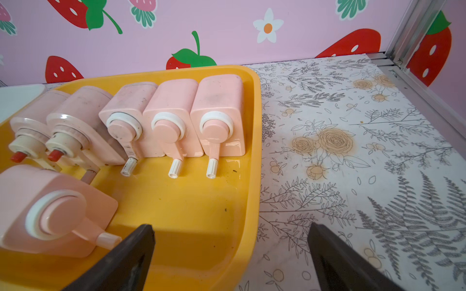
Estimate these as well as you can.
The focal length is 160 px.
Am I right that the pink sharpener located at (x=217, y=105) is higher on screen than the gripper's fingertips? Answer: Yes.
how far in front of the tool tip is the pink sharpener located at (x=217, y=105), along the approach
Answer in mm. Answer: About 96 millimeters.
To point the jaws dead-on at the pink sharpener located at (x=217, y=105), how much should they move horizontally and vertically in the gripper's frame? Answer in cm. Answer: Left 1.4 centimeters / up 4.6 centimeters.
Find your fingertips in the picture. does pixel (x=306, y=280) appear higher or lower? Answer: Lower.
